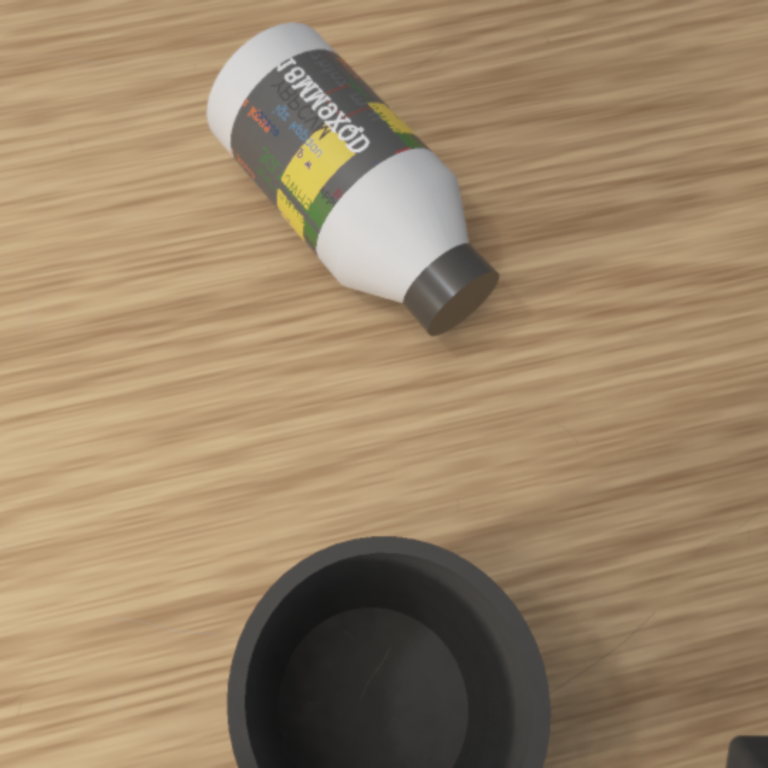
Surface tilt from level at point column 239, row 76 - 34 deg
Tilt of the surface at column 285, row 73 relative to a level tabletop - 8 deg
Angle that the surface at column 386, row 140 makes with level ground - 15 deg
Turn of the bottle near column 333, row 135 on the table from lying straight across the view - 52 deg
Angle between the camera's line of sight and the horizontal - 67 deg
